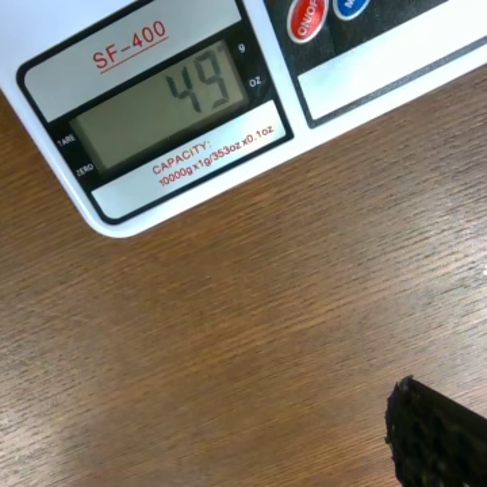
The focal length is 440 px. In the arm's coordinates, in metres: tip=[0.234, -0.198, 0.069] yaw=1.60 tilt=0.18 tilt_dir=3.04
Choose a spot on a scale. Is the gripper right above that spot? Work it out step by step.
Scale: at (172, 94)
Where the gripper would land: (185, 274)
Offset right in the picture ≈ -0.004 m
Offset up in the picture ≈ 0.066 m
Picture right, in the arm's axes = (cos(yaw), sin(yaw)) = (cos(1.60), sin(1.60)) = (-0.029, 1.000)
Picture up, in the arm's axes = (-sin(yaw), cos(yaw)) = (-1.000, -0.029)
Move = offset right · picture right + offset up · picture up = -0.004 · (-0.029, 1.000) + 0.066 · (-1.000, -0.029) = (-0.066, -0.006) m
New position = tip + move = (0.234, -0.198) + (-0.066, -0.006) = (0.168, -0.204) m
Distance to move = √((-0.066)² + (-0.006)²) = 0.066 m
Lined up (within 0.02 m)? 0.066 ≥ 0.02, so no
